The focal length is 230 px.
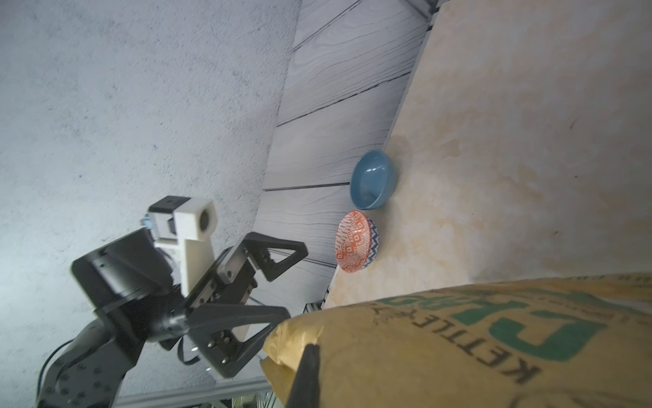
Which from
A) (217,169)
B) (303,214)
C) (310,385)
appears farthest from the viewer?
(303,214)

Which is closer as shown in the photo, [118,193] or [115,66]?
[115,66]

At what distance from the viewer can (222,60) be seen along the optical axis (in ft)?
1.308

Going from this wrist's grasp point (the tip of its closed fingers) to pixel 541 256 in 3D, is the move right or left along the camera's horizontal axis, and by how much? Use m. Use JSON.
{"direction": "right", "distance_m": 0.230}

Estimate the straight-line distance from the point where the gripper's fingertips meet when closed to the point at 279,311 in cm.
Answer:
10.6

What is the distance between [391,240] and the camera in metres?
0.434

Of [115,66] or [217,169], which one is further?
[217,169]

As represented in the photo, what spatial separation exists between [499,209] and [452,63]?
0.793 ft

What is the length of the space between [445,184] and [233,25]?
0.425 meters

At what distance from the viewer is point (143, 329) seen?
236 millimetres

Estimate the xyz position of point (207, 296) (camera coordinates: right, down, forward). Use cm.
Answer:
(-10.3, 6.7, 20.7)

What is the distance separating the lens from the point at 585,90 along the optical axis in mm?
229

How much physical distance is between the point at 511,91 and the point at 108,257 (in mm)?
479

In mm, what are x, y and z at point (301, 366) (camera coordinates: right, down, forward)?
(-7, 47, 77)

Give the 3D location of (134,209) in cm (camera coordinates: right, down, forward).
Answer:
(-36.3, -1.4, 44.4)

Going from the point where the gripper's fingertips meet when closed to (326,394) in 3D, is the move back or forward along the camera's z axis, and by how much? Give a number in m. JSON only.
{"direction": "back", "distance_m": 0.028}

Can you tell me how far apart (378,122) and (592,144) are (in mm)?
334

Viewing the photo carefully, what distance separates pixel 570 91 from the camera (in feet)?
0.784

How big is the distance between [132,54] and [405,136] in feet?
1.535

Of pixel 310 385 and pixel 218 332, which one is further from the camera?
pixel 218 332

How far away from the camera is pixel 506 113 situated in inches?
11.40

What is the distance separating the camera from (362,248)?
437mm

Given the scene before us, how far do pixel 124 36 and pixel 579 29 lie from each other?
22.69 inches

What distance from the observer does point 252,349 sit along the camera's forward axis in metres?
0.195

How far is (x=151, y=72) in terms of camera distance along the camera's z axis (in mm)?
368

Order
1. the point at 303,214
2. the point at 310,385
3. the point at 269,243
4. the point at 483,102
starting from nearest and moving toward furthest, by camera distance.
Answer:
the point at 310,385 < the point at 269,243 < the point at 483,102 < the point at 303,214

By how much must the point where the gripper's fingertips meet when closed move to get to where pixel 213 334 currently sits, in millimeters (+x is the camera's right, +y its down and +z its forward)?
(-88, 38, 90)
